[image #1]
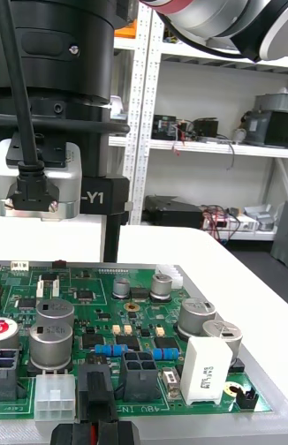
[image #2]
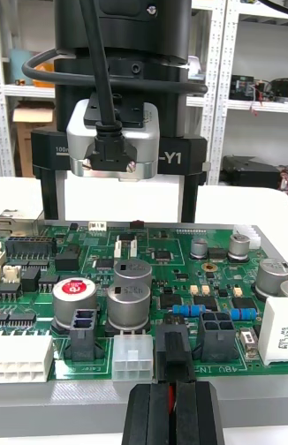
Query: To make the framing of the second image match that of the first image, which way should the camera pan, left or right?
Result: Right
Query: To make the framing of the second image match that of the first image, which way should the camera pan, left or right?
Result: Right
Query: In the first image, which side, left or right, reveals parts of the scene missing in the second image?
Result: Right
